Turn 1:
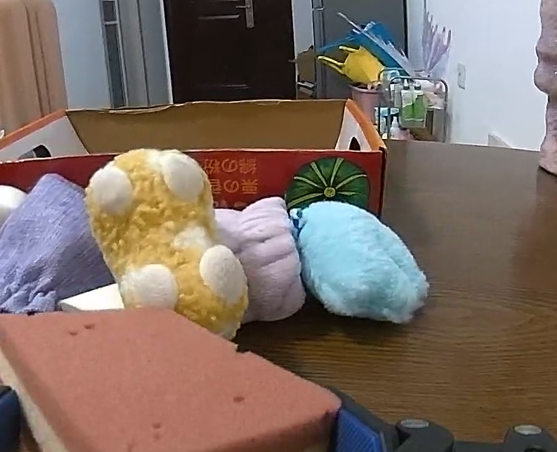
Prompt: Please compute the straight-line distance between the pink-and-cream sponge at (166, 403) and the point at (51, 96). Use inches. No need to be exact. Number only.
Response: 26

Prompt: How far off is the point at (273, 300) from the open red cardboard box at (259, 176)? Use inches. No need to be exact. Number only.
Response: 5

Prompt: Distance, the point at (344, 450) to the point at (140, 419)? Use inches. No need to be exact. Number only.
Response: 2

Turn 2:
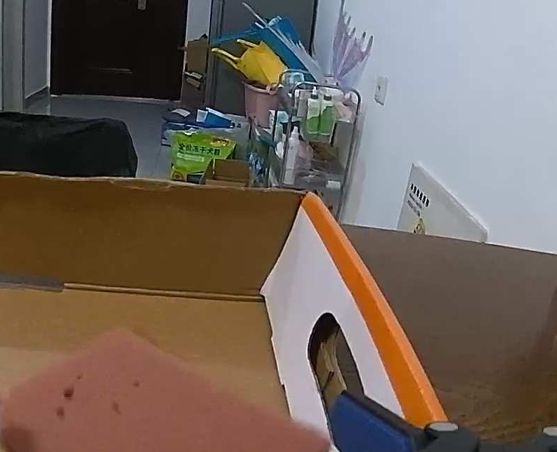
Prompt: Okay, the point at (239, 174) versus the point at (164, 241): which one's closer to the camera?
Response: point at (164, 241)

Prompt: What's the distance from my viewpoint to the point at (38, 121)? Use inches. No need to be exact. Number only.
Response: 42

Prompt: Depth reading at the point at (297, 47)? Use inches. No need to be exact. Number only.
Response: 81

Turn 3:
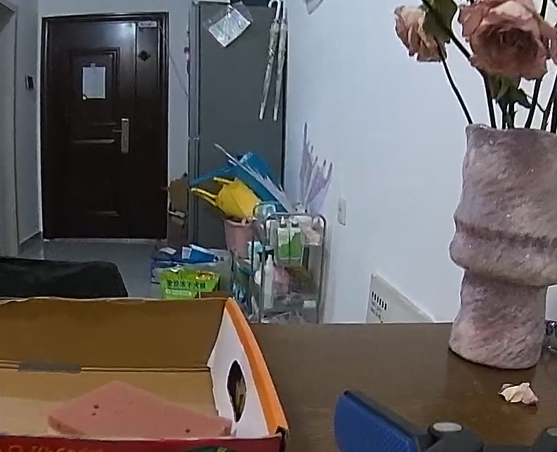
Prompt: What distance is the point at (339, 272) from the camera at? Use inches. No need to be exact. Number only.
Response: 76

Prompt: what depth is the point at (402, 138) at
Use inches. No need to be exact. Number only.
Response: 54

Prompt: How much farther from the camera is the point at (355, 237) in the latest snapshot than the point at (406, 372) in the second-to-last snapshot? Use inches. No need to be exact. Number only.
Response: 63

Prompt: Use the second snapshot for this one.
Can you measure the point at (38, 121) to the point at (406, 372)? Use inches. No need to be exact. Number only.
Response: 44

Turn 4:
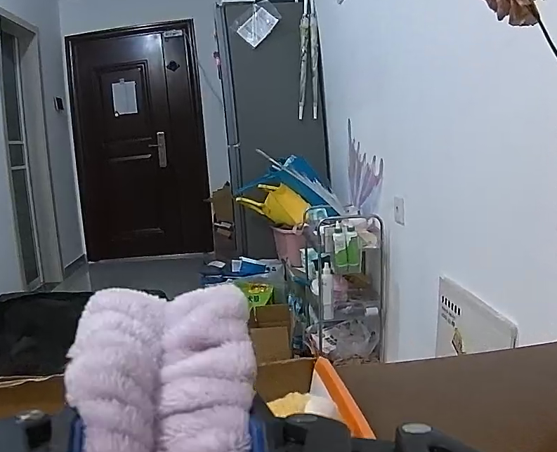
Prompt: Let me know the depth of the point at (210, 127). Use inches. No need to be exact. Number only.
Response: 180

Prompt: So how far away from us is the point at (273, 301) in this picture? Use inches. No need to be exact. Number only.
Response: 102

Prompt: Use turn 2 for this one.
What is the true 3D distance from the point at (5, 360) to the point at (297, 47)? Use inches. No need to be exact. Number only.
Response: 80

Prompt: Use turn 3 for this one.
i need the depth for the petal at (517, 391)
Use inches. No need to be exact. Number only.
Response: 17

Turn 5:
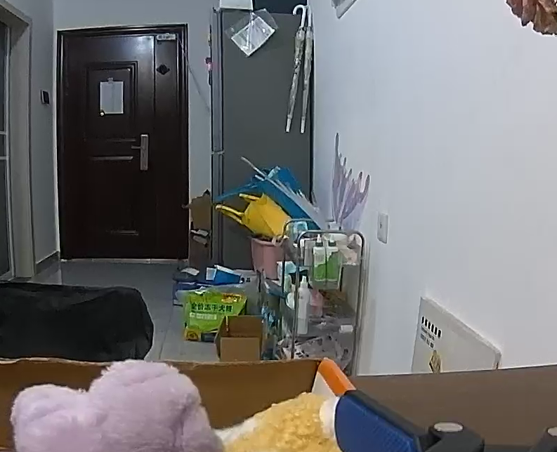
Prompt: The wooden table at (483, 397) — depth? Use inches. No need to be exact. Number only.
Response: 16

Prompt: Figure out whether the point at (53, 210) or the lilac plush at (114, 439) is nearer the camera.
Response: lilac plush at (114, 439)

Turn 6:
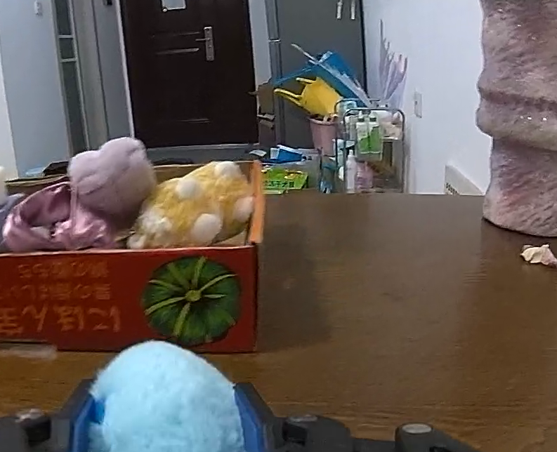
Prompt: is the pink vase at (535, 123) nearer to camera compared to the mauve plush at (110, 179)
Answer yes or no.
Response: No.

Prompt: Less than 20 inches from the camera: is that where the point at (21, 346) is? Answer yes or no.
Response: Yes.

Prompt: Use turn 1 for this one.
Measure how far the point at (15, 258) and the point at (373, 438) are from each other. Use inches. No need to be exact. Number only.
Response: 10

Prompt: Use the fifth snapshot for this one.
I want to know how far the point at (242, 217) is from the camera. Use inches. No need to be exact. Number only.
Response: 101

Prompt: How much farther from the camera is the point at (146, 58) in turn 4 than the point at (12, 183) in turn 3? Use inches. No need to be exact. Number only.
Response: 28

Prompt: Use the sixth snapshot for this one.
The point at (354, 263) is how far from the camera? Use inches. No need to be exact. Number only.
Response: 18

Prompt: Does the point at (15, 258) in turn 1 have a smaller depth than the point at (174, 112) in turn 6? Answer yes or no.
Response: Yes.

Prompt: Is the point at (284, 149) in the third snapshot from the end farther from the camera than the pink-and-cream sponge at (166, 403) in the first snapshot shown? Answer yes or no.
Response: Yes.

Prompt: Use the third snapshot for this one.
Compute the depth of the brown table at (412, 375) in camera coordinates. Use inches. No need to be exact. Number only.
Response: 19

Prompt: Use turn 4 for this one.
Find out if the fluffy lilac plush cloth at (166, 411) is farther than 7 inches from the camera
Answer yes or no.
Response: No.

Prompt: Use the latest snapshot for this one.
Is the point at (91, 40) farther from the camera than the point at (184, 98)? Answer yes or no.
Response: No.

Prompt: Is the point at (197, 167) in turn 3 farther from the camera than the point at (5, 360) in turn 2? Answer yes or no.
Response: Yes.

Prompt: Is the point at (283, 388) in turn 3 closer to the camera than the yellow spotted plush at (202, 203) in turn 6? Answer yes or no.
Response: No.

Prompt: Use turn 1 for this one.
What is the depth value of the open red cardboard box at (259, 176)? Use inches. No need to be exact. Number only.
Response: 14

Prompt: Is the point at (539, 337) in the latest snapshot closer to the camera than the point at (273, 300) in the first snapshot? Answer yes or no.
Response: No.

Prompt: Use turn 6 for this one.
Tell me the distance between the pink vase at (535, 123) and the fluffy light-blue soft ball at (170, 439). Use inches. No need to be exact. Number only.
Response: 19

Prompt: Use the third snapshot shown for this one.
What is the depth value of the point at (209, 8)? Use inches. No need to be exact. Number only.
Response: 112

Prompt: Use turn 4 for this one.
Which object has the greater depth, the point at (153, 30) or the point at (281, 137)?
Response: point at (153, 30)

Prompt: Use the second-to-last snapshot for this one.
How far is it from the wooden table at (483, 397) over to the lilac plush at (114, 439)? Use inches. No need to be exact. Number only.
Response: 15

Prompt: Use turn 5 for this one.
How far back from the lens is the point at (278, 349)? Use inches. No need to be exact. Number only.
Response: 82

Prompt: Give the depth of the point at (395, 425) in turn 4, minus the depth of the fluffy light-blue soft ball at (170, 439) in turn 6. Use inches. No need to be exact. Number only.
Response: 11

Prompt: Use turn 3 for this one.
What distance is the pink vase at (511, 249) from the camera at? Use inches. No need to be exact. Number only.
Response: 19

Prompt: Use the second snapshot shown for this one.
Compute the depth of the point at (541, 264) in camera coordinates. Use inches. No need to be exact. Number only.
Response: 18

